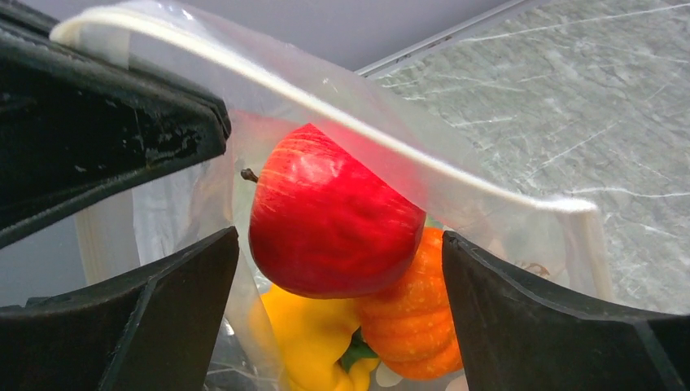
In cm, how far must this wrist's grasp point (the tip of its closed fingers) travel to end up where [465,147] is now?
24.2

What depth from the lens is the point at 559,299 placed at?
0.256 feet

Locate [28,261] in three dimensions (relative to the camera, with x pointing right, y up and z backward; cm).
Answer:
(-36.3, -7.6, -39.2)

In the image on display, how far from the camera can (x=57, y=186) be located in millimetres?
79

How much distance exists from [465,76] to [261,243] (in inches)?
13.55

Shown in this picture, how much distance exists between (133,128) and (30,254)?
457mm

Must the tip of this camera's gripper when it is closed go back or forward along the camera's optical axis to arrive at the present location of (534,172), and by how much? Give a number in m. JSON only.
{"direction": "forward", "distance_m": 0.174}

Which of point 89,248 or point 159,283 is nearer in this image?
point 159,283

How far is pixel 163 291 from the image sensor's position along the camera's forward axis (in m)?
0.091

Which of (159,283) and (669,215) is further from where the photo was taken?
(669,215)

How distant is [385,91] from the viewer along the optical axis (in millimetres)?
403

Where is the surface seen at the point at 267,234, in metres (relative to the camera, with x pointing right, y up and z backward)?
(-0.031, -0.015, -0.130)

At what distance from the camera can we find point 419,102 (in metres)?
0.392

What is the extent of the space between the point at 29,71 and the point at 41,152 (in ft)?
0.057

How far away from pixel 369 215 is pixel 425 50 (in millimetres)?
387

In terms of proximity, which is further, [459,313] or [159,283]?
[459,313]

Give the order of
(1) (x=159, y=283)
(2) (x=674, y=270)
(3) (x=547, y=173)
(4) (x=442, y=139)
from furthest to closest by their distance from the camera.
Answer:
(4) (x=442, y=139) → (3) (x=547, y=173) → (2) (x=674, y=270) → (1) (x=159, y=283)

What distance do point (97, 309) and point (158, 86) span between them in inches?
1.88

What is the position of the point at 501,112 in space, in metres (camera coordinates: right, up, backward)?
(0.155, 0.084, -0.363)

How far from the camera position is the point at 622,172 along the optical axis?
1.006ft

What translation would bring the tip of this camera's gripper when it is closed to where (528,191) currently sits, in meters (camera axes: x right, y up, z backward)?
(0.164, 0.021, -0.165)

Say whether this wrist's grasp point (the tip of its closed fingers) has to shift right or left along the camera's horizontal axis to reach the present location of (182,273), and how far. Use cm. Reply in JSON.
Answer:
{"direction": "left", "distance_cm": 4.3}

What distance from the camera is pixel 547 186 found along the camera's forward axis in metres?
0.314

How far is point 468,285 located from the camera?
114 millimetres

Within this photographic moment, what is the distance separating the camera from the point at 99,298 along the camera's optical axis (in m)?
0.075

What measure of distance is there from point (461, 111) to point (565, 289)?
0.317 metres

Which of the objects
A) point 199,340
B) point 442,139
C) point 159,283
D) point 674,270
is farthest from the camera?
point 442,139
